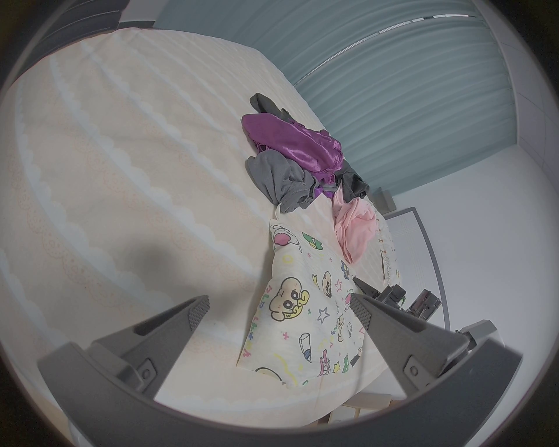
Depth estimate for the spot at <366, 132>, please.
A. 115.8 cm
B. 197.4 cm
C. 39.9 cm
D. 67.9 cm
A
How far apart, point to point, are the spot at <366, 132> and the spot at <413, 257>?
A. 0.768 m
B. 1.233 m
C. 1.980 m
B
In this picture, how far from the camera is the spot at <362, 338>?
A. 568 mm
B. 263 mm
B
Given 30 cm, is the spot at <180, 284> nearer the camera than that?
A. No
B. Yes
B
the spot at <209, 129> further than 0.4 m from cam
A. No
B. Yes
A
